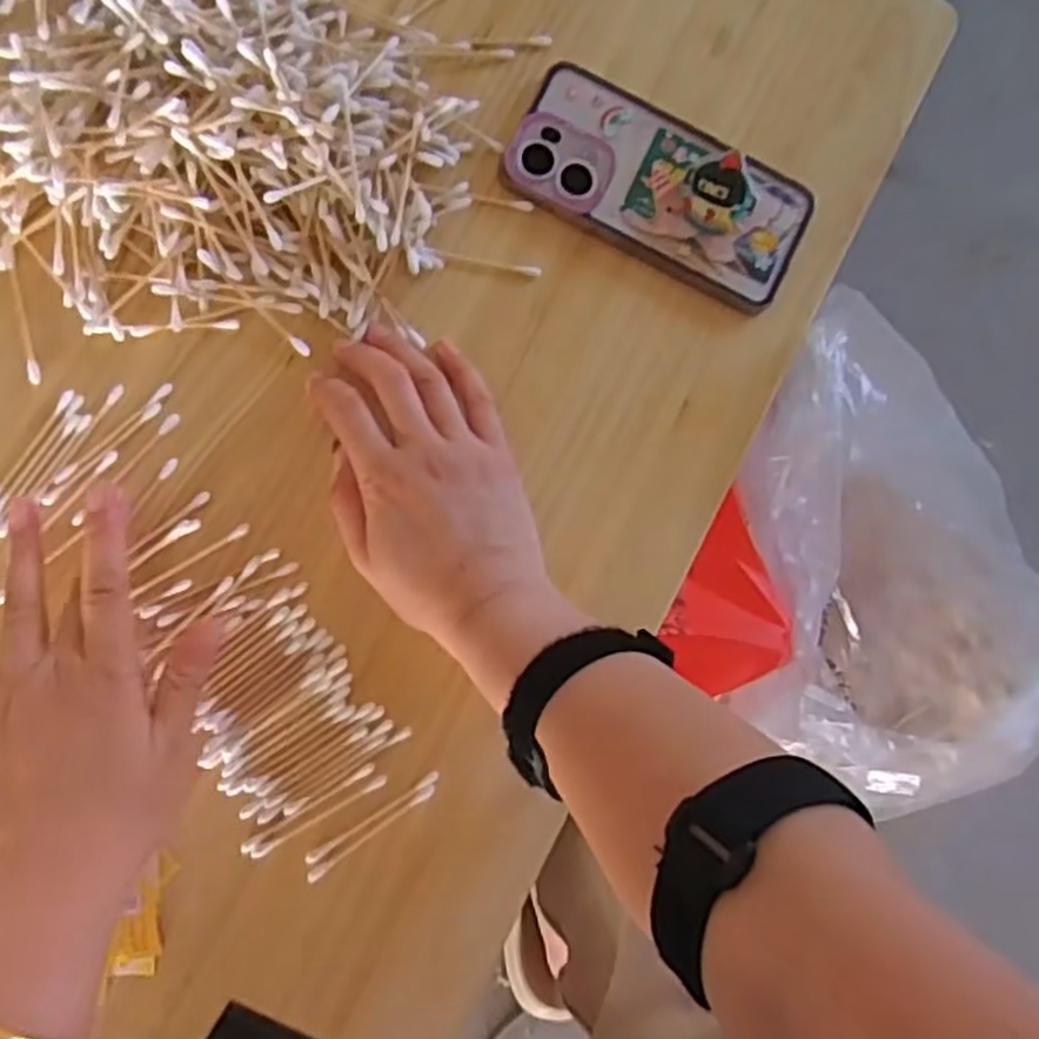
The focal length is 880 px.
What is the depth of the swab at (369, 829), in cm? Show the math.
Opposite edges: (306, 872), (438, 775)
Physical size across the view ≈ 8.0 cm
Size in pixels = √((438 − 306)² + (872 − 775)²) = 164 px
Distance from the camera = focal length × physical size ÷ size in pixels = 880 × 8.0 ÷ 164 = 42.9 cm
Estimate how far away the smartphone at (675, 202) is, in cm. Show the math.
Opposite edges: (523, 117), (792, 258)
Physical size across the view ≈ 16.3 cm
Size in pixels = √((792 − 523)² + (258 − 117)²) = 304 px
Distance from the camera = focal length × physical size ÷ size in pixels = 880 × 16.3 ÷ 304 = 47.2 cm
